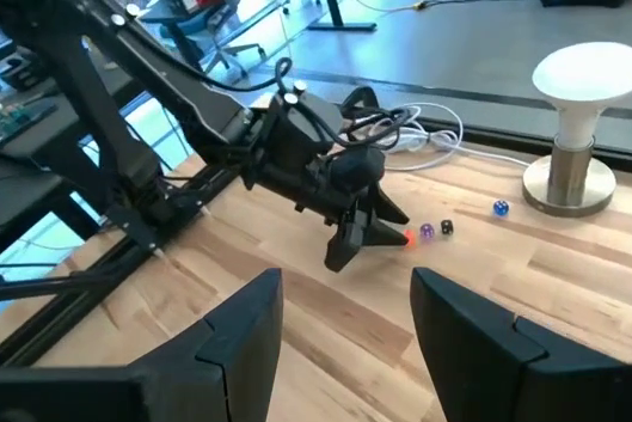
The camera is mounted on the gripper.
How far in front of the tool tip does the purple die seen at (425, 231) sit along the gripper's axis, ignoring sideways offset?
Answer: Approx. 0.375 m.
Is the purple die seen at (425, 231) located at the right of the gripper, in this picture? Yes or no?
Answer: Yes.
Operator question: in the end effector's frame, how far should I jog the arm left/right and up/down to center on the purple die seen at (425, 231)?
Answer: Right: 0.132 m; down: 0.143 m.
